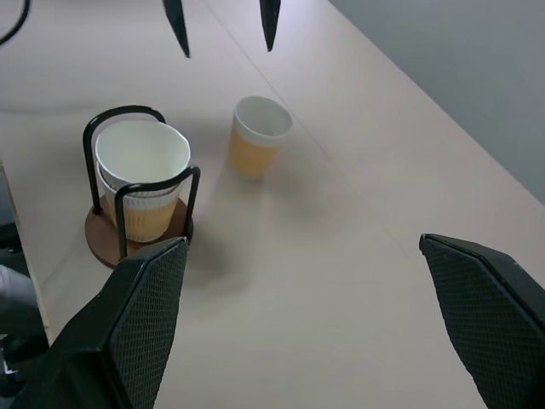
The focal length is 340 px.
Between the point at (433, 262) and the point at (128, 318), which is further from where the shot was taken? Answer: The point at (433, 262)
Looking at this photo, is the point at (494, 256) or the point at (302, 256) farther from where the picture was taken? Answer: The point at (302, 256)
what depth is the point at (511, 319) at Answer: About 6.6 cm
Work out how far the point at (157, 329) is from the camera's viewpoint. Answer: About 7.7 cm
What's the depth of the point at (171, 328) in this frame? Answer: About 8.8 cm
